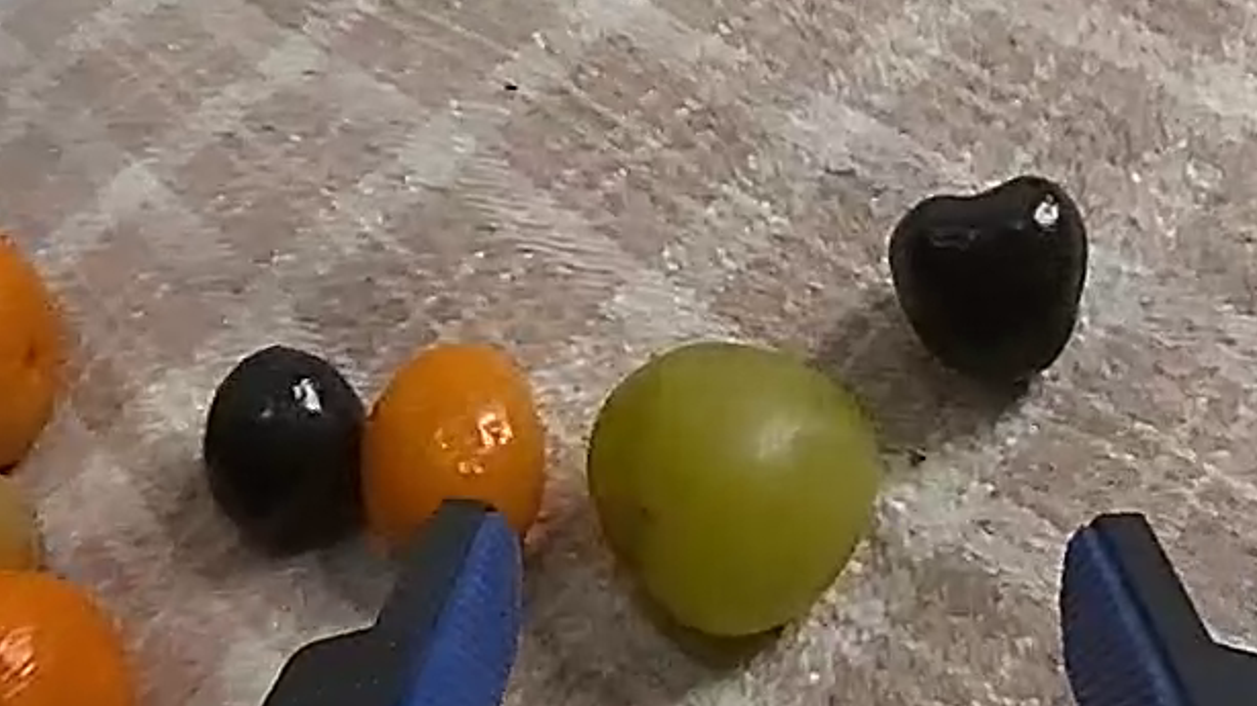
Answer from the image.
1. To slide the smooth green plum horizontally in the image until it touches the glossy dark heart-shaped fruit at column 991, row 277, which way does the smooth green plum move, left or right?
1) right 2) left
1
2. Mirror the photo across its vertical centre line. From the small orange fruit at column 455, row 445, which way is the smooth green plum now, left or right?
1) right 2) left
2
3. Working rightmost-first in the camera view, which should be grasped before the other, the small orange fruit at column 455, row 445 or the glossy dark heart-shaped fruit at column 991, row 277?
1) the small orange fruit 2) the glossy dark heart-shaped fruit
2
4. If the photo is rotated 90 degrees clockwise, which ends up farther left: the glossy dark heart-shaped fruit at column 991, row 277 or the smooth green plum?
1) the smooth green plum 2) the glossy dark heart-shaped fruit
1
